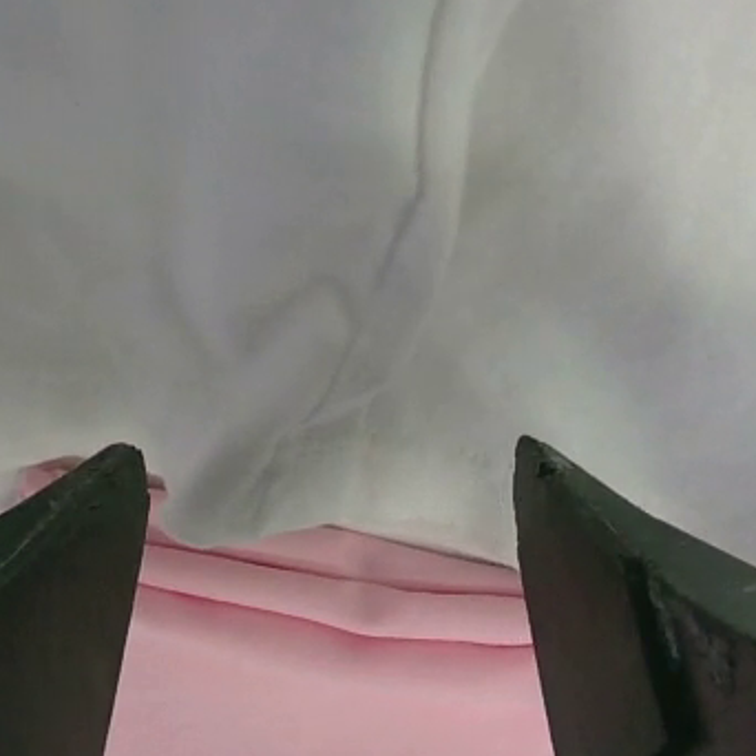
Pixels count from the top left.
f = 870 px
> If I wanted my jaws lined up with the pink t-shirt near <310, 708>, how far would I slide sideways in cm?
left 0.4 cm
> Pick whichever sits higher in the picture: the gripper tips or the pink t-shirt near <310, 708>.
the gripper tips
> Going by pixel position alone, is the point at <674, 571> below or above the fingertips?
below
